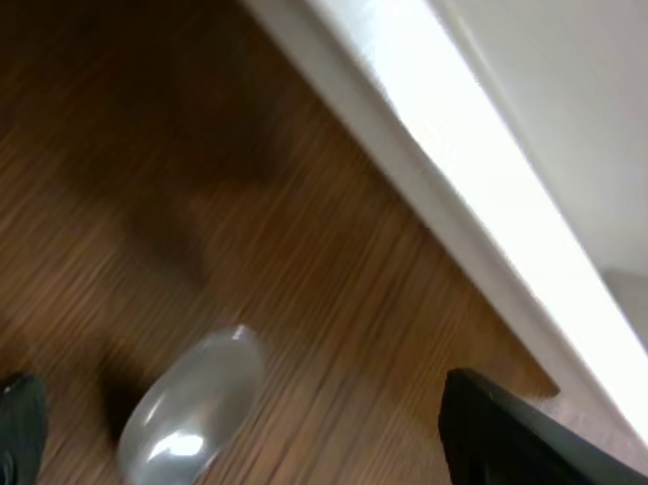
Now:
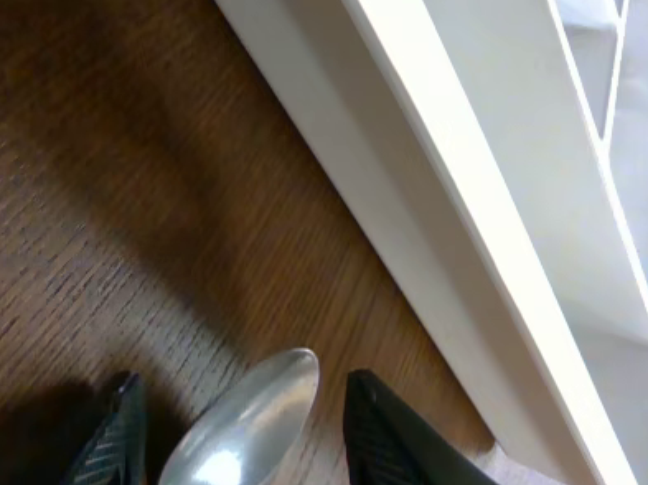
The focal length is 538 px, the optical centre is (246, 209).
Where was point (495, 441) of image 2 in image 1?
[559, 390]
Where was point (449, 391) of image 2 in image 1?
[505, 343]
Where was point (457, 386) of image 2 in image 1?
[516, 337]
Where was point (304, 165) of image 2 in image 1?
[332, 130]
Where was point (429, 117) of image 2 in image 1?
[413, 116]
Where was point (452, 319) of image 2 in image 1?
[496, 281]
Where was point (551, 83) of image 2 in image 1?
[636, 14]
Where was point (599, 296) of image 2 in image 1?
out of view
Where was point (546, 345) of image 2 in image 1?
[574, 329]
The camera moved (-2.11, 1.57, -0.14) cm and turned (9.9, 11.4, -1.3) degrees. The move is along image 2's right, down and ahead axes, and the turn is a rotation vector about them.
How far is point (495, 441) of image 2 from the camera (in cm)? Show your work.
In image 1: (559, 390)
Lens distortion: small
Without the rotation = (559, 390) rotated by (-9.9, -11.4, 1.3) degrees = (441, 485)
Parallax in x = 441 - 495 = -54 px
Pixels from centre = 441 - 246 = 195 px
Depth = (focal length * move right - pixels from centre * move ahead) / parallax = (538 * (-2.11) - 195 * (-0.14)) / (-54) = (-1135.18 - (-27.3)) / (-54) = -1107.88 / (-54) = 20.5 cm
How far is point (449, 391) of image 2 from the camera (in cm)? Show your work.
In image 1: (505, 343)
Lens distortion: small
Without the rotation = (505, 343) rotated by (-9.9, -11.4, 1.3) degrees = (390, 438)
Parallax in x = 390 - 449 = -59 px
Pixels from centre = 390 - 246 = 144 px
Depth = (focal length * move right - pixels from centre * move ahead) / parallax = (538 * (-2.11) - 144 * (-0.14)) / (-59) = (-1135.18 - (-20.16)) / (-59) = -1115.02 / (-59) = 18.9 cm
